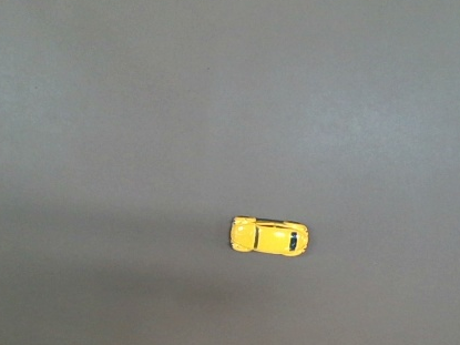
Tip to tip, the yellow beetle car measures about 4.2 in.
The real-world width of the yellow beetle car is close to 1.8 in.
